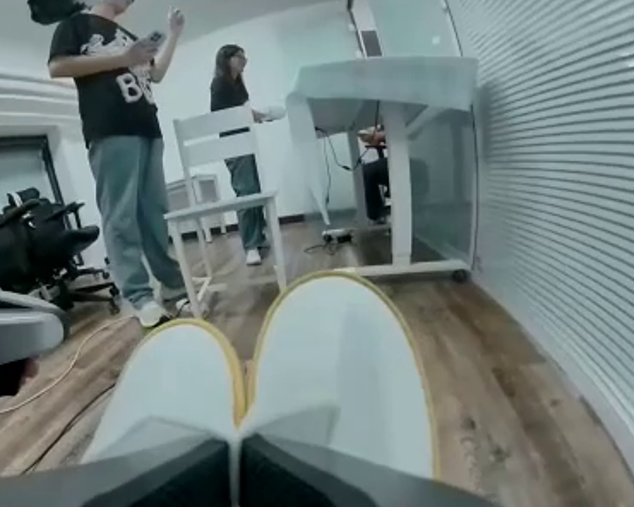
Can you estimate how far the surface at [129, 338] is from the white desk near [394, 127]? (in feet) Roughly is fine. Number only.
4
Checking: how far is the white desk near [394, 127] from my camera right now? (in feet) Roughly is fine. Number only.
3
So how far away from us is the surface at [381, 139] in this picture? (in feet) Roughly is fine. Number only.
7
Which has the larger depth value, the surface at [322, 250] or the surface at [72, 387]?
surface at [322, 250]
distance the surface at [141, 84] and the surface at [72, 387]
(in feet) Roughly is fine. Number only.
4
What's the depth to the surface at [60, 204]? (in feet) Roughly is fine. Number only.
7
